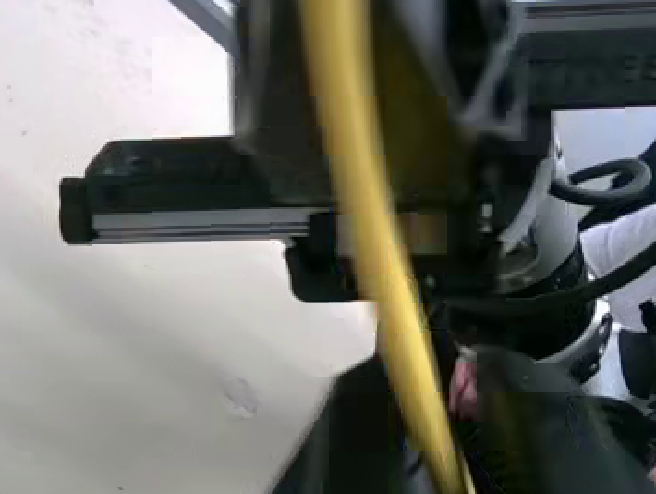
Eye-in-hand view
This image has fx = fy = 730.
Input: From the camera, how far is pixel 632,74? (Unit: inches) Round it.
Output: About 5 inches.
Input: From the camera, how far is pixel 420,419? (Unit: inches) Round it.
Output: About 3 inches.
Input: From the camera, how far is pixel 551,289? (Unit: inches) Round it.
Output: About 11 inches.
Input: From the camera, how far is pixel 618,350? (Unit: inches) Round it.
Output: About 12 inches.
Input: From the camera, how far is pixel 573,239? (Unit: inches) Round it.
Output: About 11 inches.
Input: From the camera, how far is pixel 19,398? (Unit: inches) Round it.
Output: About 9 inches.
